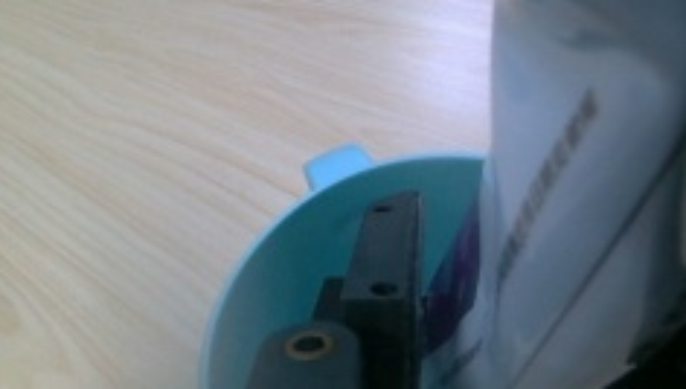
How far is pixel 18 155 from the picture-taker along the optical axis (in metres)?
0.372

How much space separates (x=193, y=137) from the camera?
1.136ft

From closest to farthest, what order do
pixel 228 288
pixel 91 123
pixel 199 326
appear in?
pixel 228 288, pixel 199 326, pixel 91 123

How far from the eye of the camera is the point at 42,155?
36.6 cm

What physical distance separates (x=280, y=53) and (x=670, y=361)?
13.38 inches

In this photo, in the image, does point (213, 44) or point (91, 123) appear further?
point (213, 44)

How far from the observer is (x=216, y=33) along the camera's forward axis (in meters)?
0.423

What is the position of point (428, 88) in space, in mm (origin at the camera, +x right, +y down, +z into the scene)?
(46, -56, 330)

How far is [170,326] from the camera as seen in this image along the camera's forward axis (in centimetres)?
25.9

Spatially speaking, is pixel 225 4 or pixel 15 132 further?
pixel 225 4

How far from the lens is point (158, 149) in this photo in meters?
0.346

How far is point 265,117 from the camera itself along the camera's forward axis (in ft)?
1.129

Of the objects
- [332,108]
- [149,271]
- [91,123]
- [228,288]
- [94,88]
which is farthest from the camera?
[94,88]

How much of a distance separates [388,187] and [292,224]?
0.074ft

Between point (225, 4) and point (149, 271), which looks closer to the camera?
point (149, 271)

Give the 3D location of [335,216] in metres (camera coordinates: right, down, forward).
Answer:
(-0.001, 0.005, 0.142)

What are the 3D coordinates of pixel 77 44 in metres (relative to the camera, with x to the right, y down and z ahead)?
(-0.175, -0.100, 0.453)

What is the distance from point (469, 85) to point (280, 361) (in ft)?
0.904

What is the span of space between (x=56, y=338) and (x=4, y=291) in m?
0.045

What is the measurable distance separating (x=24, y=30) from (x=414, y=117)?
1.043 ft

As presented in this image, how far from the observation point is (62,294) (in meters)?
0.287

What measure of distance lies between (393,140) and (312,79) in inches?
3.01

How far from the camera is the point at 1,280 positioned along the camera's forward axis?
302 millimetres
